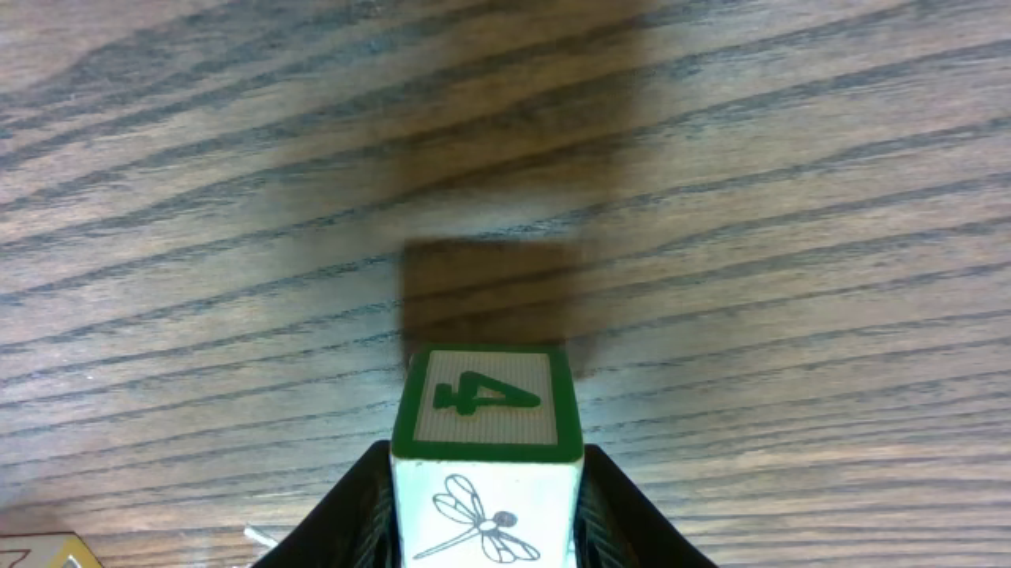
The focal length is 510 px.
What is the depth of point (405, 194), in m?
0.086
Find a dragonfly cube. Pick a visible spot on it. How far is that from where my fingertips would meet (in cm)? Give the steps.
Where the fingertips would meet: at (500, 470), depth: about 9.5 cm
Dragonfly cube: at (485, 458), depth: about 7.7 cm
Forward = object depth - fingertip depth = 7.7 - 9.5 = -1.8 cm
Right of the fingertips: about -0.2 cm
Down from the fingertips: about -0.8 cm
Straight-line distance = sqrt(forward^2 + right^2 + down^2) = sqrt((-1.8)^2 + (-0.2)^2 + (-0.8)^2) = 2.0 cm
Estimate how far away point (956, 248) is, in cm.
9.1
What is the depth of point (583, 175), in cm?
8.5
